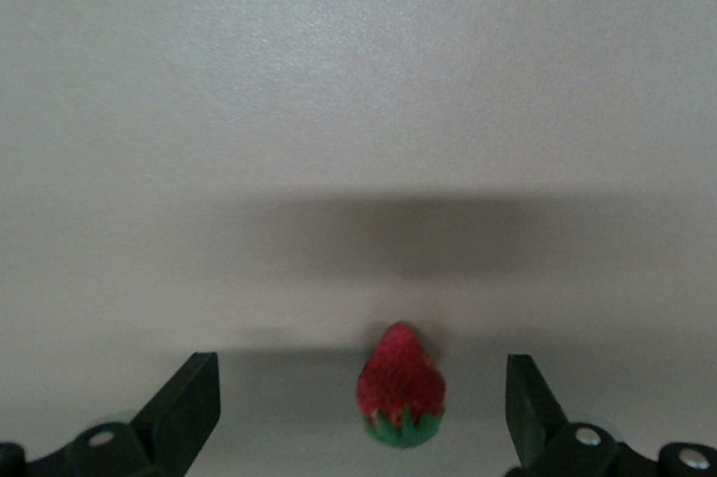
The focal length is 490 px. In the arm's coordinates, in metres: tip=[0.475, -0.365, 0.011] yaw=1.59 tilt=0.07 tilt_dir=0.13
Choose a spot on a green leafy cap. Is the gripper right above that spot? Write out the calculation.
Green leafy cap: at (406, 431)
Where the gripper would land: (364, 357)
Offset right in the image ≈ 0.015 m
Offset up in the image ≈ -0.018 m
Image right, in the arm's axes = (cos(yaw), sin(yaw)) = (cos(1.59), sin(1.59)) = (-0.019, 1.000)
Image up, in the arm's axes = (-sin(yaw), cos(yaw)) = (-1.000, -0.019)
Move = offset right * image right + offset up * image up = 0.015 * (-0.019, 1.000) + (-0.018) * (-1.000, -0.019) = (0.018, 0.015) m
New position = tip + move = (0.475, -0.365) + (0.018, 0.015) = (0.493, -0.350) m
Distance to move = sqrt(0.018^2 + 0.015^2) = 0.023 m
Lined up (within 0.02 m)? 0.023 >= 0.02, so no
